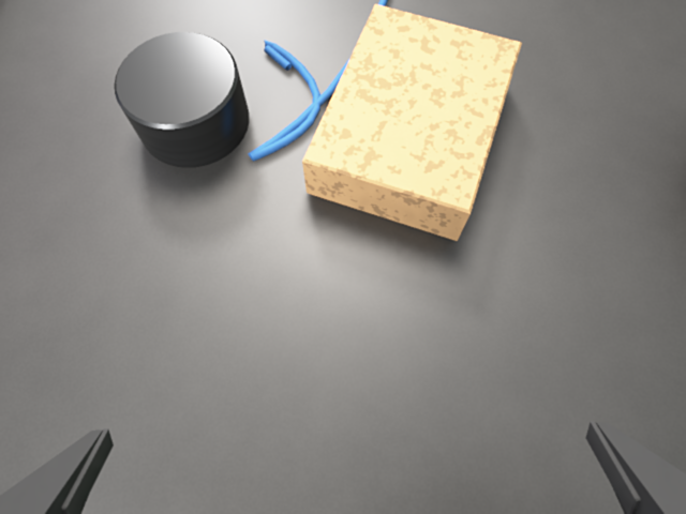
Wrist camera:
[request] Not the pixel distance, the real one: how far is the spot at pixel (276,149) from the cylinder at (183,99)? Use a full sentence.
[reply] distance from the spot at pixel (276,149) to the cylinder at (183,99) is roughly 3.6 cm
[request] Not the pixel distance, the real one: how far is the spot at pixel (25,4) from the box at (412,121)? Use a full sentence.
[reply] distance from the spot at pixel (25,4) to the box at (412,121) is roughly 17.6 cm
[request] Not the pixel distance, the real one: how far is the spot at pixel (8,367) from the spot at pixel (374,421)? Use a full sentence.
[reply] distance from the spot at pixel (8,367) to the spot at pixel (374,421) is roughly 11.4 cm
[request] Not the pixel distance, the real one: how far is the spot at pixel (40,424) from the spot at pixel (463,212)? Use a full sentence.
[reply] distance from the spot at pixel (40,424) to the spot at pixel (463,212) is roughly 14.1 cm
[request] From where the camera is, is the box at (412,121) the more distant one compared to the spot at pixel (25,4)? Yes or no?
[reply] No.
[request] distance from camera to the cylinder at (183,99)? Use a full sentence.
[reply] Judging by eye, the cylinder at (183,99) is 16.7 cm from the camera.
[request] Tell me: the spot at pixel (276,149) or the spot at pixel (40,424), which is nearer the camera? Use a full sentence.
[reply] Comparing how far the spot at pixel (276,149) and the spot at pixel (40,424) are from the camera, the nearer is the spot at pixel (40,424).
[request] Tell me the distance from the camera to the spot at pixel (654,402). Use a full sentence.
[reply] The z-distance from the camera to the spot at pixel (654,402) is 15.4 cm.
